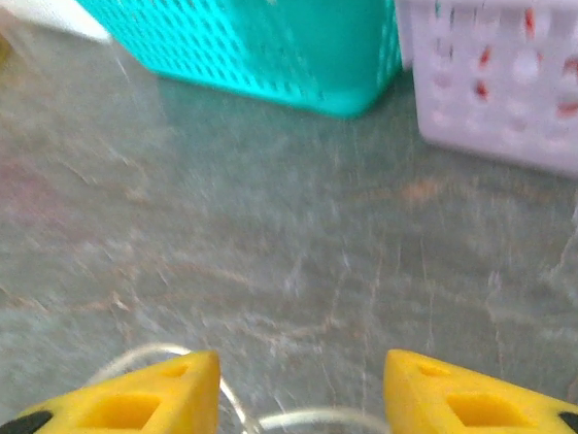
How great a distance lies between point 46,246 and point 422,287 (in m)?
0.202

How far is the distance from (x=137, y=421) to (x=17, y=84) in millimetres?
410

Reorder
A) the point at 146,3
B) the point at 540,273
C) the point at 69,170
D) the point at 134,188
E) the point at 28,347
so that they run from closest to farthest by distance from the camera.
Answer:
1. the point at 540,273
2. the point at 28,347
3. the point at 146,3
4. the point at 134,188
5. the point at 69,170

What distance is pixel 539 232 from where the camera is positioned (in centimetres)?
15.3

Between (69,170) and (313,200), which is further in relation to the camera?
(69,170)

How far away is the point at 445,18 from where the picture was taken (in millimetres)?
131

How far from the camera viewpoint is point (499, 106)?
152 mm

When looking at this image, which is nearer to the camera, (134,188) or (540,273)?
(540,273)

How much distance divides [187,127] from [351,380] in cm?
18.7

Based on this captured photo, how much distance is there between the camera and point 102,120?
29.5 cm

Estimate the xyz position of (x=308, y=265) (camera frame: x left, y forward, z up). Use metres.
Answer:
(-0.009, 0.173, -0.021)

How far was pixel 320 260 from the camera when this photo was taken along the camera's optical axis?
0.173m

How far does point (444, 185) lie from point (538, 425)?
13.2 centimetres

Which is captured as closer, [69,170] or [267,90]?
[267,90]

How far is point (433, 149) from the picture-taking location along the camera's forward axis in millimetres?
192

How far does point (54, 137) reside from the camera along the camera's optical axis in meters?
0.299

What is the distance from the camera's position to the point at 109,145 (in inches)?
10.70

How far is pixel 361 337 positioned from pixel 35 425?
10.9 cm

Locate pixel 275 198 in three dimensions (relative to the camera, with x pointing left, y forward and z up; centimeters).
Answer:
(0.7, 20.2, 0.9)

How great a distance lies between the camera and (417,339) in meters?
0.142

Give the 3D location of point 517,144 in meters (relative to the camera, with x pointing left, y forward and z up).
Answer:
(-0.095, 0.163, 0.030)

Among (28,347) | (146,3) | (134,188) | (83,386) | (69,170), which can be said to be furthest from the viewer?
(69,170)

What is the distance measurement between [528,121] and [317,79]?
0.308 feet
